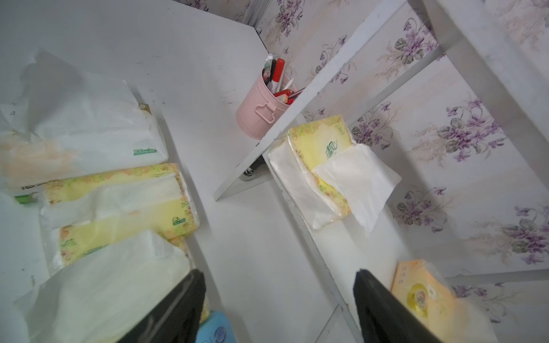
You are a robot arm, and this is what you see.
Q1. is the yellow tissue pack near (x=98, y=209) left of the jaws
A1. yes

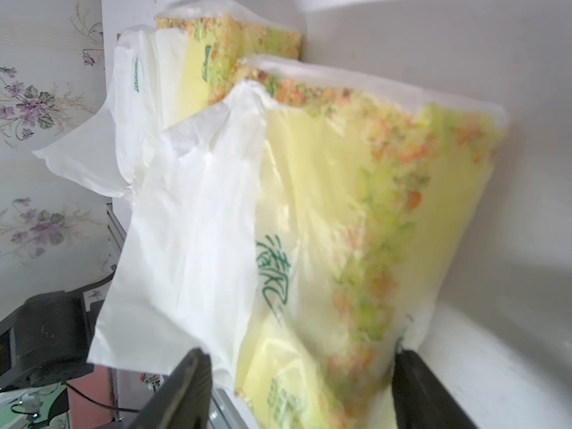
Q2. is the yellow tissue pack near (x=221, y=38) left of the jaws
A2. yes

